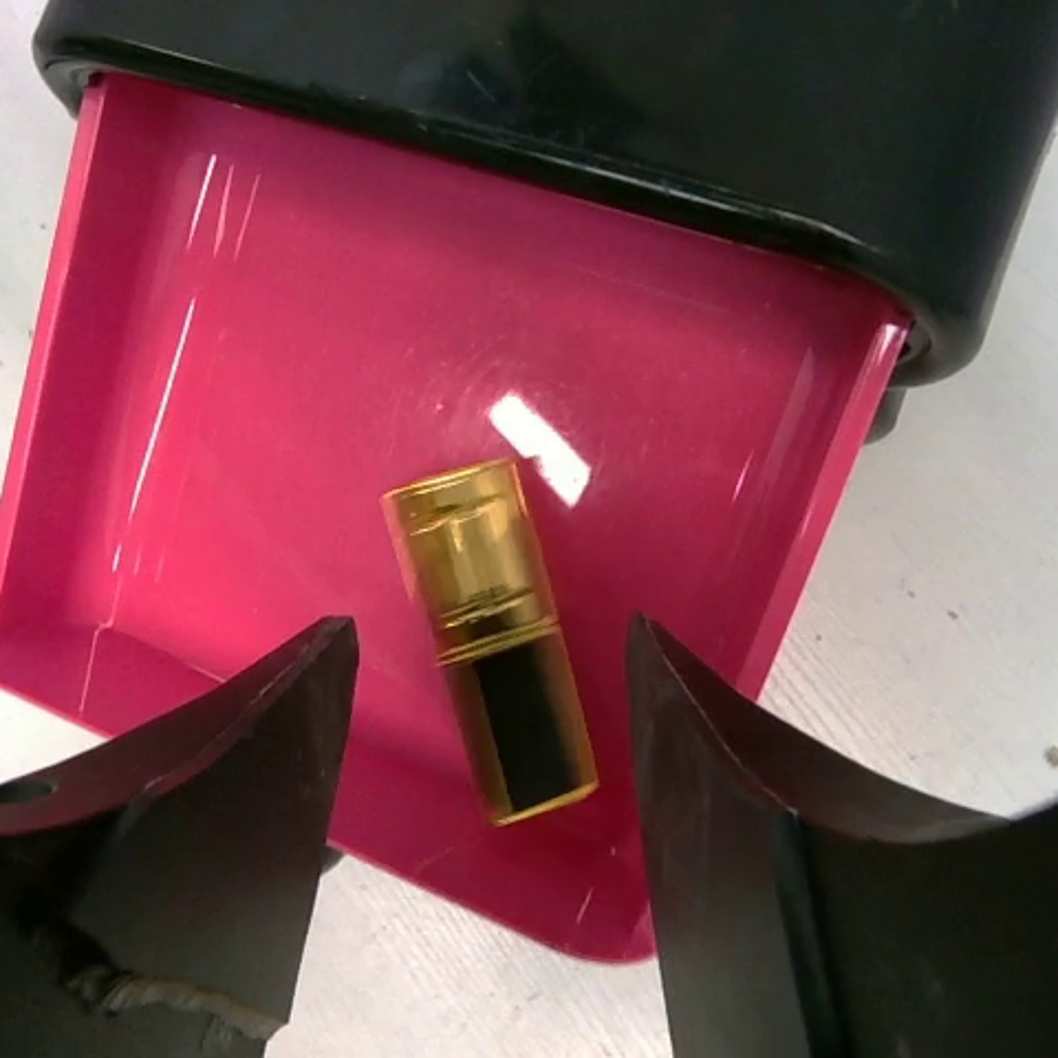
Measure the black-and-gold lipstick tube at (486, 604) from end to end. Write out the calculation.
True size ≈ 7.4 cm
Edge pixels: (446, 475), (550, 809)
Size in the image = √((550 − 446)² + (809 − 475)²) = 350 px
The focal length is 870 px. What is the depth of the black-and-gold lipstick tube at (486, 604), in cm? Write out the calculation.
Distance from the camera = focal length × true size ÷ size in the image = 870 × 7.4 ÷ 350 = 18.4 cm
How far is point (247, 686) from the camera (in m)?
0.110
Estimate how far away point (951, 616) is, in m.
0.294
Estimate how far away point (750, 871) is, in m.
0.079
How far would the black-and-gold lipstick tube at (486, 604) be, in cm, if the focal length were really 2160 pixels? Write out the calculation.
Distance from the camera = focal length × true size ÷ size in the image = 2160 × 7.4 ÷ 350 = 45.7 cm
